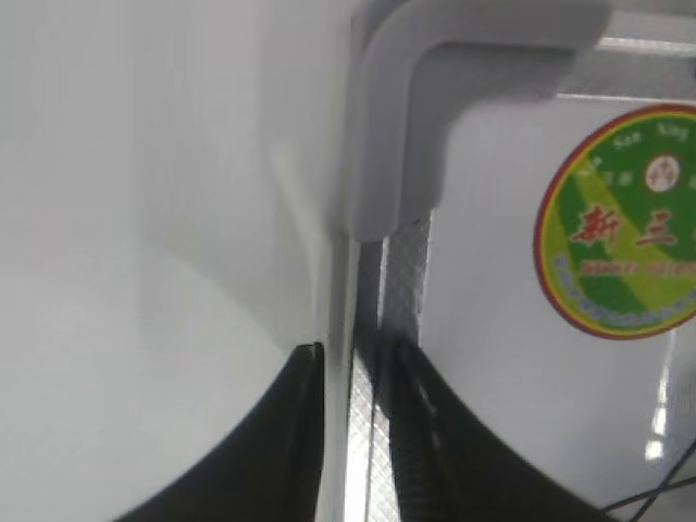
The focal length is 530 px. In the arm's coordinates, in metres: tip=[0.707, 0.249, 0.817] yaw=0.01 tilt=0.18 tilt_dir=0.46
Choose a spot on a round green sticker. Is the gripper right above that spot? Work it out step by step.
Round green sticker: at (624, 223)
Going straight down, the gripper lands at: (356, 388)
Error right in the image ≈ 0.061 m
Error up in the image ≈ 0.038 m
Image right, in the arm's axes = (cos(yaw), sin(yaw)) = (cos(0.01), sin(0.01)) = (1.000, 0.010)
Image up, in the arm's axes = (-sin(yaw), cos(yaw)) = (-0.010, 1.000)
Move = error right × image right + error up × image up = 0.061 × (1.000, 0.010) + 0.038 × (-0.010, 1.000) = (0.061, 0.039) m
Goal = tip + move = (0.707, 0.249) + (0.061, 0.039) = (0.768, 0.288) m
Length of the move = √(0.061² + 0.039²) = 0.072 m
Lined up (within 0.02 m)? 0.072 ≥ 0.02, so no
